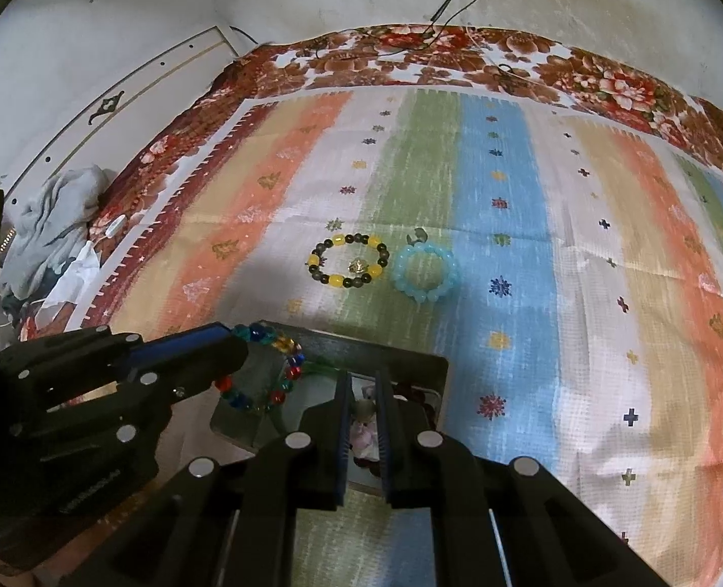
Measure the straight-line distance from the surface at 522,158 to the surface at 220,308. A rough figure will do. Roughly 18 inches.
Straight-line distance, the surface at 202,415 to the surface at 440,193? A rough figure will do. Around 14 inches, point to point.
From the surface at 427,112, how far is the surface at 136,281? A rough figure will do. It comes to 22 inches.
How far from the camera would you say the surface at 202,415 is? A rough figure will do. The camera is 10 inches from the surface at 202,415.
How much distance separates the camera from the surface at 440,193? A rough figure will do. Depth: 14 inches.
